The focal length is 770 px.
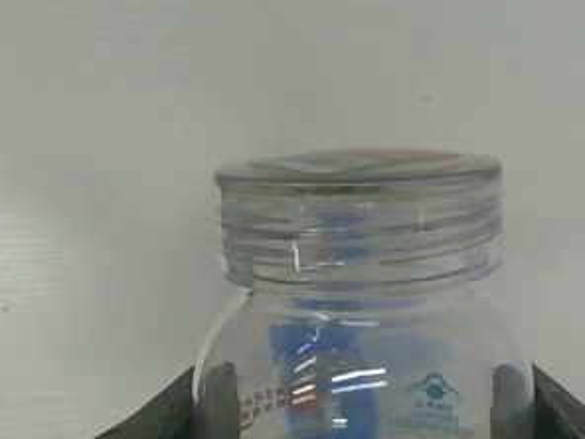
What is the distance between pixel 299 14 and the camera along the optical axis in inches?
15.70

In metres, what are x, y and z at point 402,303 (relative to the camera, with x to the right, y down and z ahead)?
(0.013, 0.010, 0.090)

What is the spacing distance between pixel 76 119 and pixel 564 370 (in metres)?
0.26

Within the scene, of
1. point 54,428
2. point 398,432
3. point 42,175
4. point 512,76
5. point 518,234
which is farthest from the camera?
point 512,76

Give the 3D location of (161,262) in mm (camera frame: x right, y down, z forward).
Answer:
(-57, 19, 350)

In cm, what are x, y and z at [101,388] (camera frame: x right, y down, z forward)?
(-7.9, 7.1, 32.9)

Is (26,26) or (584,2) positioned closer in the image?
(26,26)

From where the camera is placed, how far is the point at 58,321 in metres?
0.34

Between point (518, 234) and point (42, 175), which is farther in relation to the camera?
point (518, 234)

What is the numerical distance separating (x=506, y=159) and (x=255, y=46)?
0.452 ft

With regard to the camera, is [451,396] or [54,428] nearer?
[451,396]

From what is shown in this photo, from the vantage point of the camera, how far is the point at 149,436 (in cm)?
10.3

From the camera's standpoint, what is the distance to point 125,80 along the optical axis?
0.38 m

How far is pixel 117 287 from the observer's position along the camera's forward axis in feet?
1.13

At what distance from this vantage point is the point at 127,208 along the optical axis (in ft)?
1.17

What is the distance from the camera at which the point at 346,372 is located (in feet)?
0.29

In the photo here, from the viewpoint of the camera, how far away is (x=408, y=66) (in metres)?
0.40

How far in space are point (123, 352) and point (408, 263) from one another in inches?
10.45

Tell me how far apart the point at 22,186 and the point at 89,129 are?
0.04 metres

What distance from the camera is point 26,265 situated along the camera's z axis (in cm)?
34.1

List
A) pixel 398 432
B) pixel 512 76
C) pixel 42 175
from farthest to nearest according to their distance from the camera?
pixel 512 76
pixel 42 175
pixel 398 432

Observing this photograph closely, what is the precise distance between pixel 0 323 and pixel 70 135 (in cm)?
8.9

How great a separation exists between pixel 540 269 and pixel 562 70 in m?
0.12
